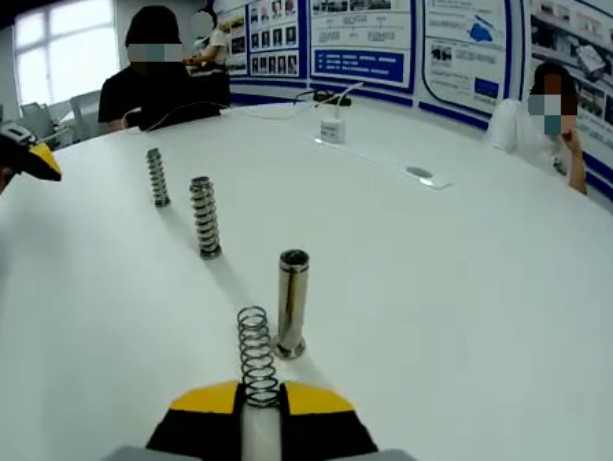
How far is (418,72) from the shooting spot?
1858 millimetres

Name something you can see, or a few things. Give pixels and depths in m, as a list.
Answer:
- spring [255,356]: 0.128 m
- bare pin [292,303]: 0.115 m

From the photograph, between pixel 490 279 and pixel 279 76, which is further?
pixel 279 76

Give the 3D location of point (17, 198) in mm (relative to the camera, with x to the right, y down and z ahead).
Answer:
(-448, -62, 281)

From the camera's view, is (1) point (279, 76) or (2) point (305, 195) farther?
(1) point (279, 76)

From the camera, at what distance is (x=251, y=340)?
13.8cm

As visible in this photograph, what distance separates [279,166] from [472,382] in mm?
319

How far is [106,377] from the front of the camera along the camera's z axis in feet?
0.34

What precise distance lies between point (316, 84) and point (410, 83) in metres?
1.09

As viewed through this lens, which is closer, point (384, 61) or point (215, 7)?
point (384, 61)

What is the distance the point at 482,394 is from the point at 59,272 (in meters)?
0.29

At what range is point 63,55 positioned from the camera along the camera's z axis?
2.53 m

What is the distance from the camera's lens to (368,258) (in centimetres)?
20.8

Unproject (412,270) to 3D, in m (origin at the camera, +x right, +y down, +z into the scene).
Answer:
(0.077, 0.028, 0.199)

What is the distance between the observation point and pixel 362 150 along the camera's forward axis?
0.46 metres

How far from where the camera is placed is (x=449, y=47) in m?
1.57

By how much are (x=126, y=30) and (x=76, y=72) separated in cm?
101.9

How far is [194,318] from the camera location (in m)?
0.15
